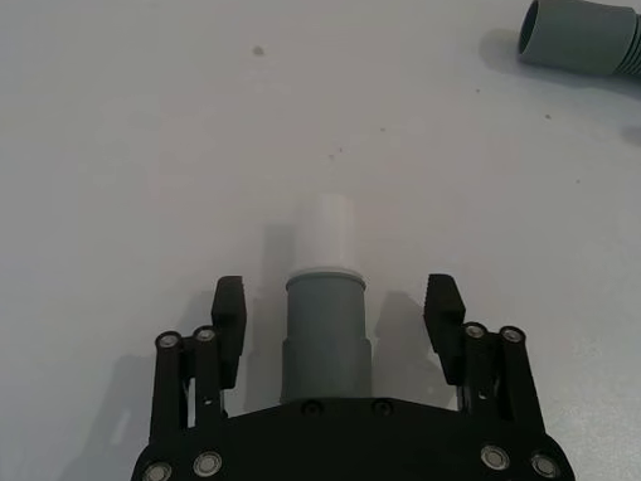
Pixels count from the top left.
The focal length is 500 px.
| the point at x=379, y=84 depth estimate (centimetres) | 23.2 |
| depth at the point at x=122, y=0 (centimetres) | 22.9 |
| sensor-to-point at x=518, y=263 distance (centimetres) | 19.4 |
